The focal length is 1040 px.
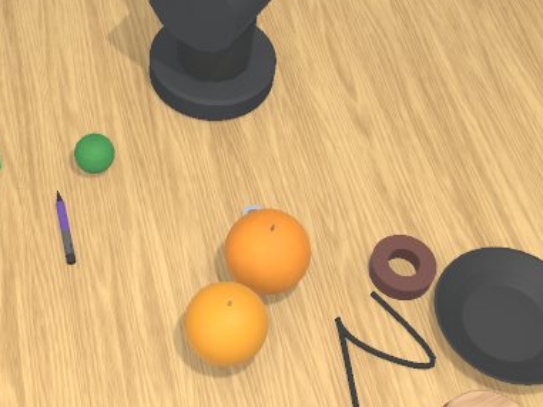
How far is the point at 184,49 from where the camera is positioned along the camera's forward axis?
112.4 centimetres

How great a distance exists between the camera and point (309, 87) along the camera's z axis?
120.2 cm

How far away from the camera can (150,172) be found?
1109mm

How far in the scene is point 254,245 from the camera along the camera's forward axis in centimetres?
98.8

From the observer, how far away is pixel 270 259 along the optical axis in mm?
985

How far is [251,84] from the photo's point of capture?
1.15 m

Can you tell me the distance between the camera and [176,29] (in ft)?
3.52

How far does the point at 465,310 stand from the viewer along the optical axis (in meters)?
1.06
